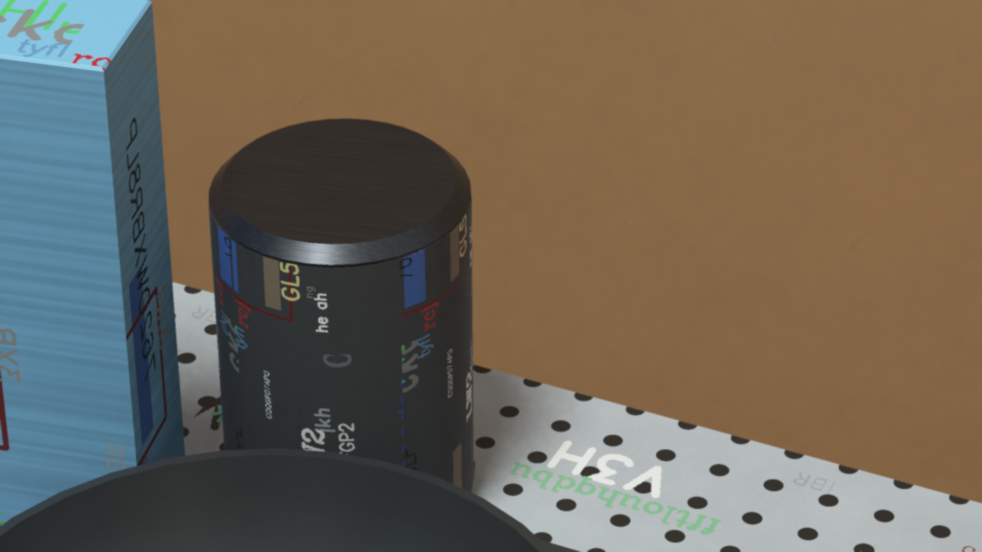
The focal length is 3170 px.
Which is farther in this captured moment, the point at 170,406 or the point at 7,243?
the point at 170,406

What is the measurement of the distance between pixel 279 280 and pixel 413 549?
0.08 metres

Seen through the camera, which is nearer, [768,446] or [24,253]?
[24,253]

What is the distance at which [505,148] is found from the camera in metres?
1.23

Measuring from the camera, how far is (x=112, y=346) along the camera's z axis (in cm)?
85.5

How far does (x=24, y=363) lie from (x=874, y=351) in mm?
431

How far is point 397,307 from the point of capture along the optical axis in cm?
87.4

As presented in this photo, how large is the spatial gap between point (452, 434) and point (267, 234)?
0.09 m

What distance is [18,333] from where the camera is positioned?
2.824 feet

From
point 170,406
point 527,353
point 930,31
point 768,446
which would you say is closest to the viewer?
point 170,406

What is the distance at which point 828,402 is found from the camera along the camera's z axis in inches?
48.13

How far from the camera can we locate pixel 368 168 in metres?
0.90

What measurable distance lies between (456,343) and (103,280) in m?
0.11

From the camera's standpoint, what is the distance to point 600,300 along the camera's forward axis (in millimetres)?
1246

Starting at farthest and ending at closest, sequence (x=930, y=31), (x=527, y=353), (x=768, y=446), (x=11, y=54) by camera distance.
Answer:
(x=527, y=353) > (x=930, y=31) > (x=768, y=446) > (x=11, y=54)

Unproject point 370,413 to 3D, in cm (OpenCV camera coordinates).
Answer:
(-3.4, 3.9, 89.1)

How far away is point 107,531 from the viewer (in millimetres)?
870

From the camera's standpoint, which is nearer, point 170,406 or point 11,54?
point 11,54

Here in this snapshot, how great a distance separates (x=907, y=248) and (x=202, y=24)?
0.977 feet

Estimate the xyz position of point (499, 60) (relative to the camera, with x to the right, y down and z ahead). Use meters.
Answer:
(0.003, -0.082, 1.205)

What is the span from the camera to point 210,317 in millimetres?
1026

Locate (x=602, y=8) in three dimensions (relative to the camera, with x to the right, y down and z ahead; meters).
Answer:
(0.041, -0.099, 1.172)

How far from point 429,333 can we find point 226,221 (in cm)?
6.5
